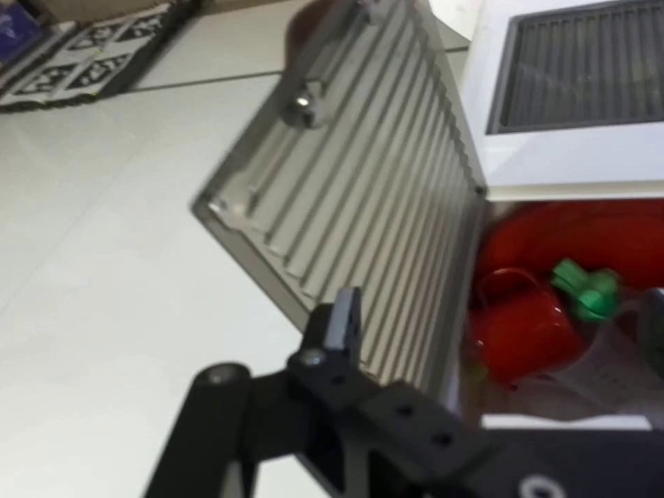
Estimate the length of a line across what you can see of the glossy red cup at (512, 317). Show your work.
True size ≈ 10.6 cm
Opposite edges: (487, 274), (544, 370)
Size in pixels = √((544 - 487)² + (370 - 274)²) = 112 px
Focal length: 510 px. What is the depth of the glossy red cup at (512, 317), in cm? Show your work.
Distance from the camera = focal length · true size / size in pixels = 510 · 10.6 / 112 = 48.3 cm
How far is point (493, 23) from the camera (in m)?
0.527
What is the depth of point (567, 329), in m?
0.464
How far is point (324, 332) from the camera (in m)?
0.131
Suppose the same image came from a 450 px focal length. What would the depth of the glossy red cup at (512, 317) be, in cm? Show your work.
Distance from the camera = focal length · true size / size in pixels = 450 · 10.6 / 112 = 42.6 cm
